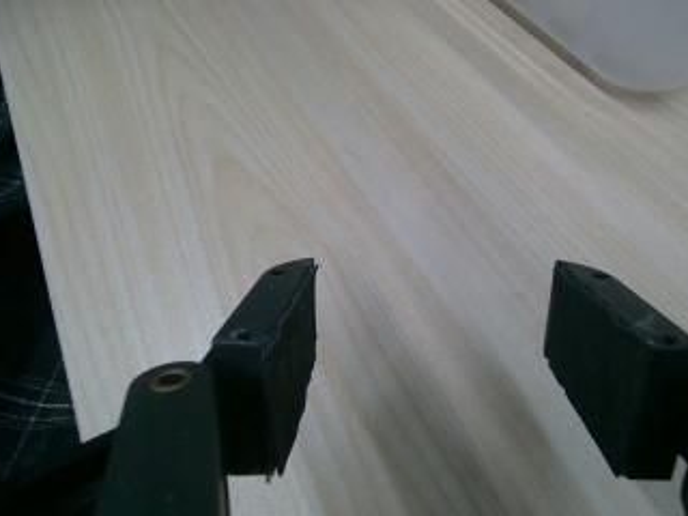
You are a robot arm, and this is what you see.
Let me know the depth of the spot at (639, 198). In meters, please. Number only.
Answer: 0.141
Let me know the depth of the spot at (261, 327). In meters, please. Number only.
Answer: 0.074
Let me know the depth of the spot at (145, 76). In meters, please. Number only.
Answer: 0.216
